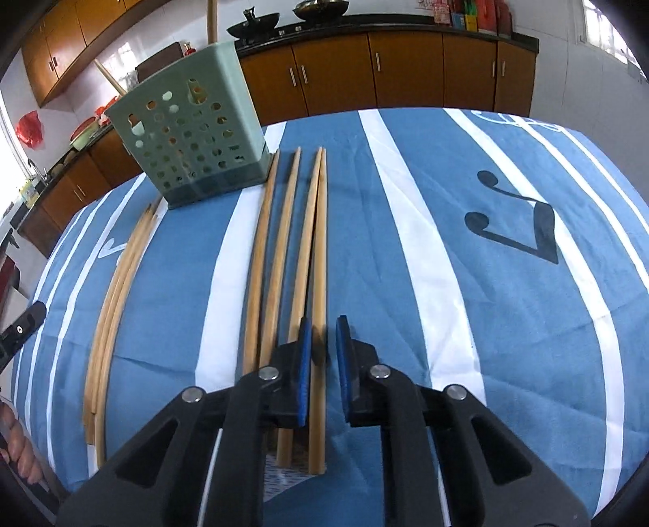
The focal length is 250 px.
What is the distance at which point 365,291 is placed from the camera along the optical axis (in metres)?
0.143

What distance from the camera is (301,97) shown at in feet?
3.601

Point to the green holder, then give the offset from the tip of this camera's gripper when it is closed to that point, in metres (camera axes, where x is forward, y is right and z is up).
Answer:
(190, 134), offset (0.049, -0.120, 0.153)

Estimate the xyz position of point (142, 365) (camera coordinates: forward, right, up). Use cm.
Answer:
(13.5, -13.2, -7.4)

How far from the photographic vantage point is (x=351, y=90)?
1.076 m

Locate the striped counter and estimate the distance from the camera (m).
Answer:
(446, 243), 0.152 m

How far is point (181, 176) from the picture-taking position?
214mm

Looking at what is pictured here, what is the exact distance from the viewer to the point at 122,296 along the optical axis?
174 millimetres

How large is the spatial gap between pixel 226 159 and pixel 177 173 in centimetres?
5.9

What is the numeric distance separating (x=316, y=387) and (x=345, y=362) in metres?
0.037

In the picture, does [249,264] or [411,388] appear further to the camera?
[249,264]

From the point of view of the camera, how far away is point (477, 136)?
235 mm

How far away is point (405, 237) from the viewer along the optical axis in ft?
0.526

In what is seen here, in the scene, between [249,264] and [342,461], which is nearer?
[342,461]

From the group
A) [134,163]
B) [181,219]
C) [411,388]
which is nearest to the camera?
[411,388]

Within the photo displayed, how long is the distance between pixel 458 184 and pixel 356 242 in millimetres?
111

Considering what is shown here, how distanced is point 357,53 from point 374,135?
1118 millimetres

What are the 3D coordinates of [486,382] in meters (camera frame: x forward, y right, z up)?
(0.097, 0.083, -0.060)

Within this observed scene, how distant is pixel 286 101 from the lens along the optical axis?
1107 mm
